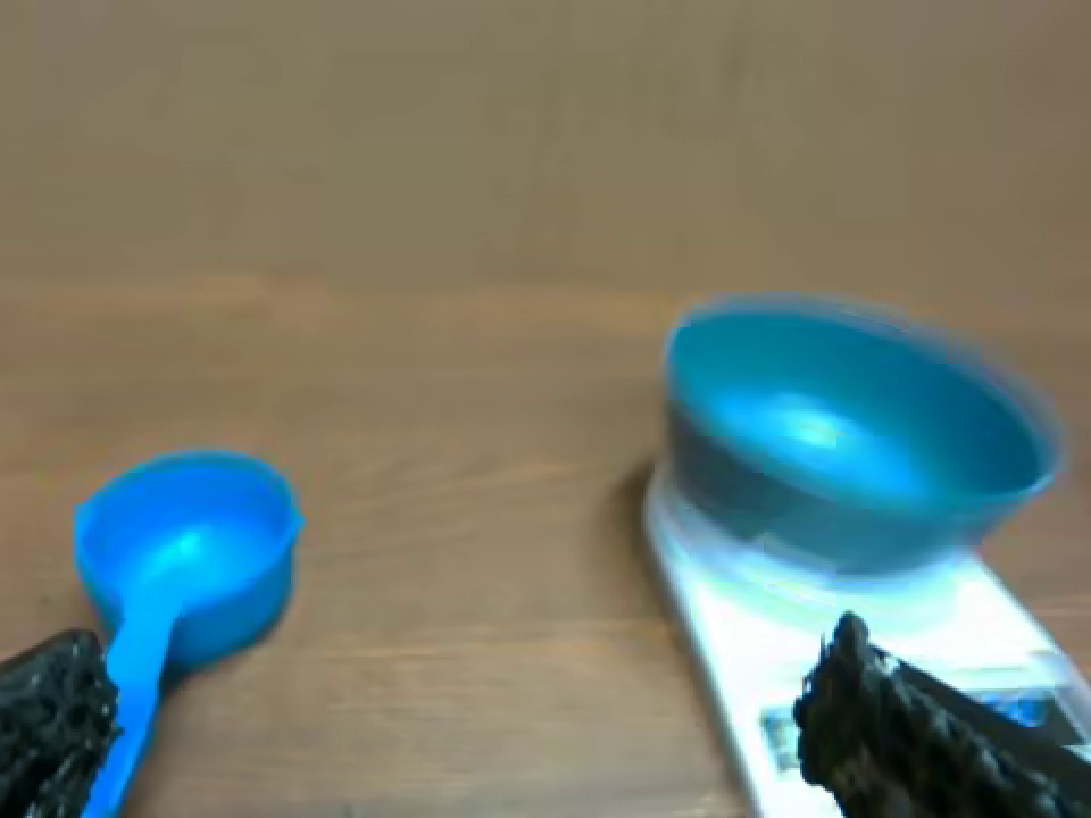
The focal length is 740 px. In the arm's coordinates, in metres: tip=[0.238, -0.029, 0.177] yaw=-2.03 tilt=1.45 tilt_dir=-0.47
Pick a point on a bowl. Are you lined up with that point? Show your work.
Bowl: pixel (855, 444)
Going straight down, the gripper lands: below the image
Offset right in the image ≈ 0.223 m
Offset up in the image ≈ 0.266 m
Image right, in the arm's axes = (cos(yaw), sin(yaw)) = (cos(-2.03), sin(-2.03)) = (-0.443, -0.896)
Image up, in the arm's axes = (-sin(yaw), cos(yaw)) = (0.896, -0.443)
Move = offset right × image right + offset up × image up = 0.223 × (-0.443, -0.896) + 0.266 × (0.896, -0.443) = (0.140, -0.318) m
Target = tip + move = (0.238, -0.029) + (0.140, -0.318) = (0.378, -0.347) m
Length of the move = √(0.140² + (-0.318)²) = 0.347 m
Lined up (within 0.02 m)? 0.347 ≥ 0.02, so no
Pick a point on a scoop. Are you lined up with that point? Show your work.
Scoop: pixel (189, 546)
Going straight down, the gripper lands: below the image
Offset right in the image ≈ -0.117 m
Offset up in the image ≈ 0.193 m
Image right, in the arm's axes = (cos(yaw), sin(yaw)) = (cos(-2.03), sin(-2.03)) = (-0.443, -0.896)
Image up, in the arm's axes = (-sin(yaw), cos(yaw)) = (0.896, -0.443)
Move = offset right × image right + offset up × image up = -0.117 × (-0.443, -0.896) + 0.193 × (0.896, -0.443) = (0.225, 0.019) m
Target = tip + move = (0.238, -0.029) + (0.225, 0.019) = (0.463, -0.010) m
Length of the move = √(0.225² + 0.019²) = 0.226 m
Lined up (within 0.02 m)? 0.226 ≥ 0.02, so no
